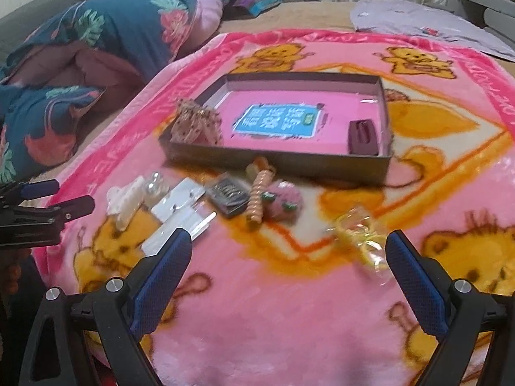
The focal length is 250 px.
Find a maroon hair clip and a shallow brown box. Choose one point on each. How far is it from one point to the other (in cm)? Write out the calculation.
Maroon hair clip: pixel (362, 136), depth ≈ 30.2 cm
Shallow brown box: pixel (290, 165), depth ≈ 28.1 cm
Offset across the image ≈ 9.6 cm
Depth offset = 30.2 - 28.1 = 2.1 cm
Total distance = √(offset across the image² + depth offset²) = √(9.6² + 2.1²) = 9.8 cm
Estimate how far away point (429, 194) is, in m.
0.249
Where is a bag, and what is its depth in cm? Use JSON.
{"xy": [362, 236], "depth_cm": 20.5}
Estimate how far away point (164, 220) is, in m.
0.250
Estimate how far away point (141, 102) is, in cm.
51.9
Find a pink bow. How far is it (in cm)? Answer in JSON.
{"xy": [196, 125], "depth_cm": 33.1}
